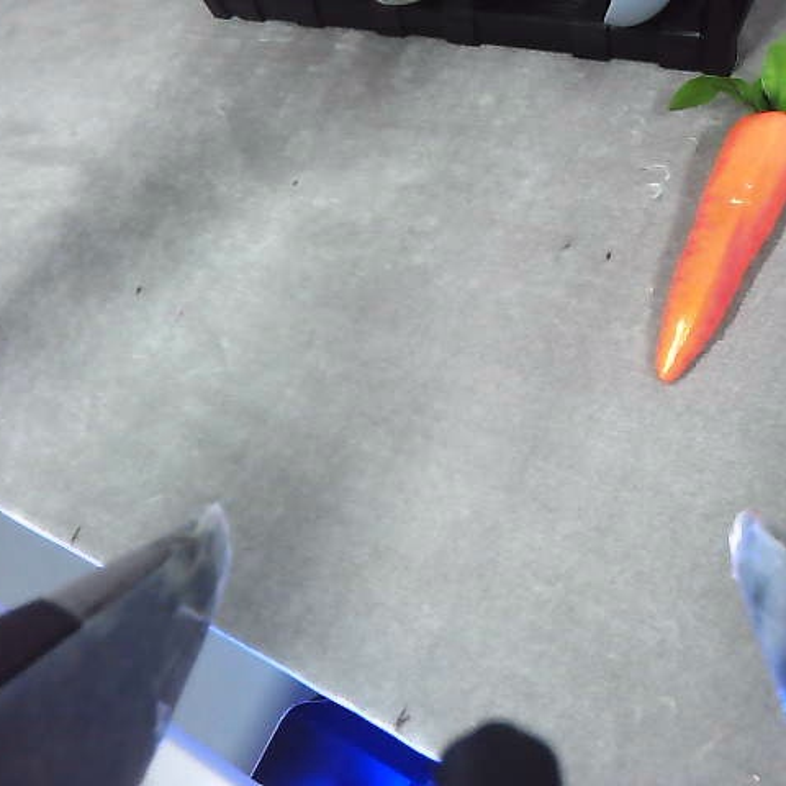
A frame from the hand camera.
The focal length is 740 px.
Vertical direction from the tool axis to the carrot at (734, 238) in wrist view = up
the carrot at (734, 238) side-to-side offset from the jaws (millimetres; use signs: + is right) = +116
forward distance from the gripper tips along the tool axis to the carrot at (734, 238) (millimetres) = 231
